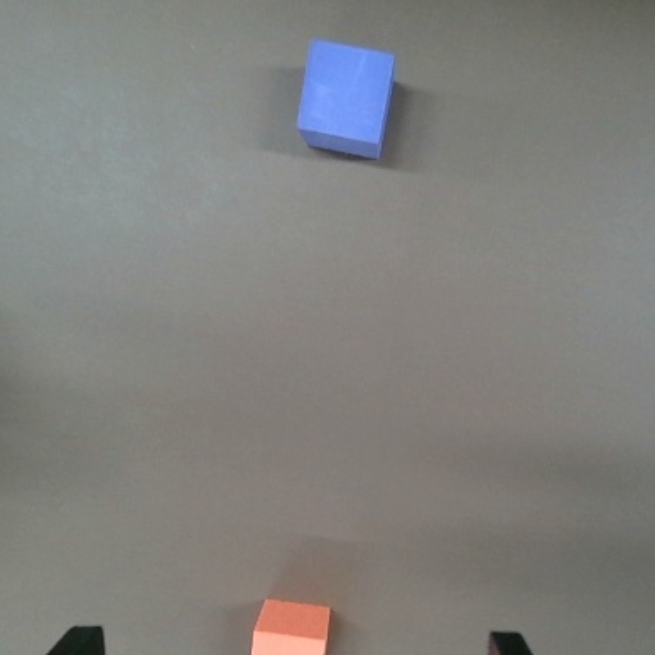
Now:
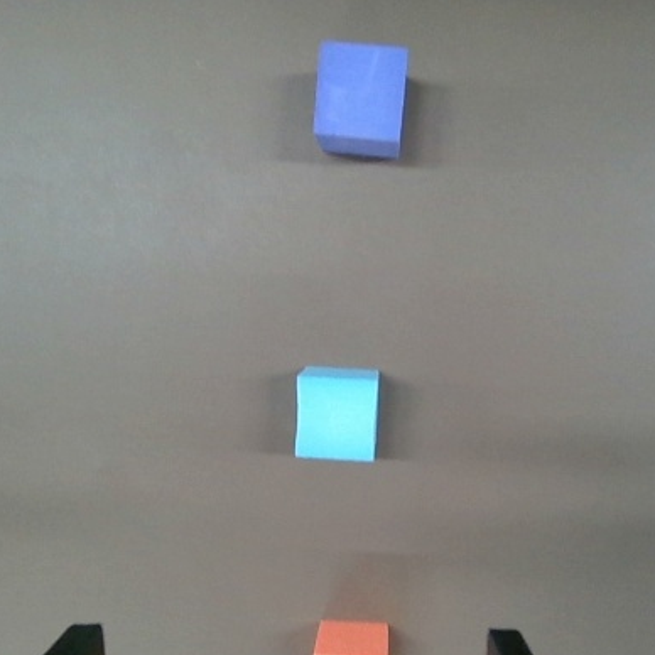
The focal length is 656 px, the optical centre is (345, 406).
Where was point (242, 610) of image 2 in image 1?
[190, 582]
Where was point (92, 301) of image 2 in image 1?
[68, 269]
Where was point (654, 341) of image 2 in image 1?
[607, 359]
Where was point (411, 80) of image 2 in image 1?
[397, 84]
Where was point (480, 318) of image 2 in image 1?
[444, 321]
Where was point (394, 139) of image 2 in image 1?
[374, 140]
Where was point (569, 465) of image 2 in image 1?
[517, 470]
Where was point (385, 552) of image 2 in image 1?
[334, 539]
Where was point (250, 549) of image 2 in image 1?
[203, 524]
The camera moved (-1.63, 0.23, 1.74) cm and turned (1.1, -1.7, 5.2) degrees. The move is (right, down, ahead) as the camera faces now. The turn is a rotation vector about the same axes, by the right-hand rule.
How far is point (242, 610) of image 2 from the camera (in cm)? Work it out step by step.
In image 1: (190, 582)
Lens distortion: small
With the camera's turn undone = (190, 582) rotated by (-1.1, 1.7, -5.2) degrees = (227, 607)
Shift in x = 227 − 242 = -15 px
Pixels from centre = 227 − 345 = -118 px
Depth = (focal length × move right − pixels from centre × move ahead) / shift = (656 × (-1.63) − (-118) × 1.74) / (-15) = (-1069.28 − (-205.32)) / (-15) = -863.96 / (-15) = 57.6 cm
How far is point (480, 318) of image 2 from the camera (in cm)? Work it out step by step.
In image 1: (444, 321)
Lens distortion: small
With the camera's turn undone = (444, 321) rotated by (-1.1, 1.7, -5.2) degrees = (456, 324)
Shift in x = 456 − 480 = -24 px
Pixels from centre = 456 − 345 = 111 px
Depth = (focal length × move right − pixels from centre × move ahead) / shift = (656 × (-1.63) − 111 × 1.74) / (-24) = (-1069.28 − 193.14) / (-24) = -1262.42 / (-24) = 52.6 cm
